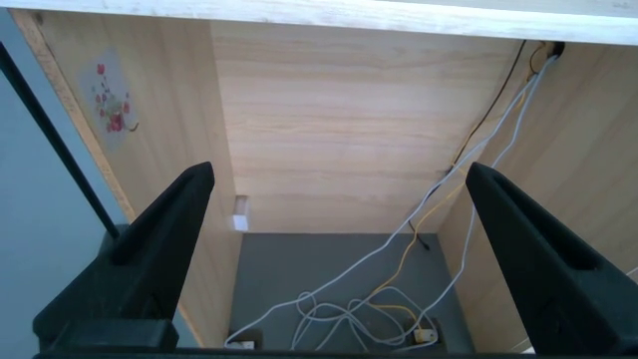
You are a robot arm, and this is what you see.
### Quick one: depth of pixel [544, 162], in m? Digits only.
0.755

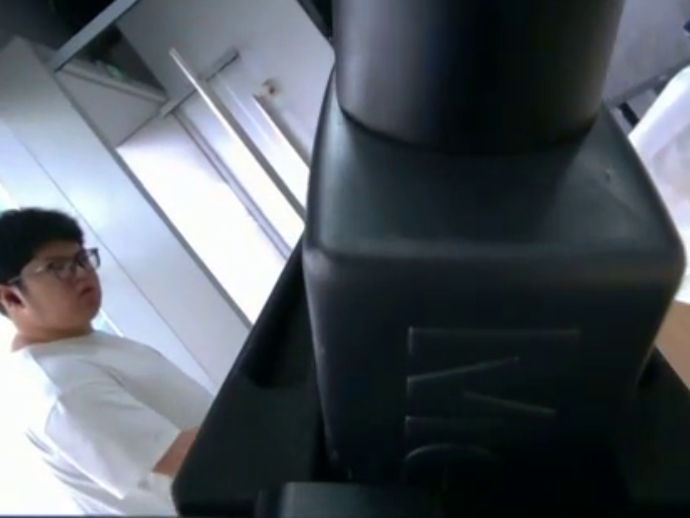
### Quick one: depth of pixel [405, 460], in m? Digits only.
0.071

